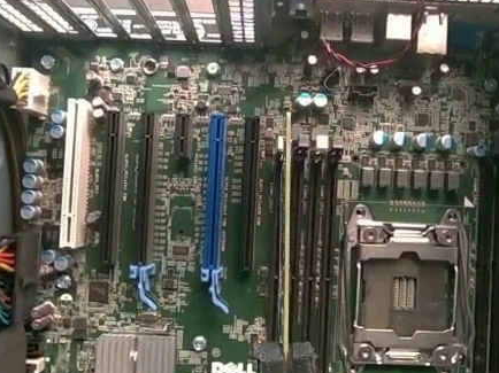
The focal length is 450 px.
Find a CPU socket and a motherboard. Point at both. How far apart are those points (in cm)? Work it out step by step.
CPU socket: at (404, 284), depth ~ 27.2 cm
Motherboard: at (235, 201), depth ~ 27.4 cm
Gap in the image plane ~ 11.3 cm
Depth gap = 27.4 - 27.2 = 0.2 cm
Straight-line distance = sqrt(gap in the image plane**2 + depth gap**2) = sqrt(11.3**2 + 0.2**2) = 11.3 cm
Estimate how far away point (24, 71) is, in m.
0.25
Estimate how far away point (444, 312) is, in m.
0.27
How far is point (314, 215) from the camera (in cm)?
27.3
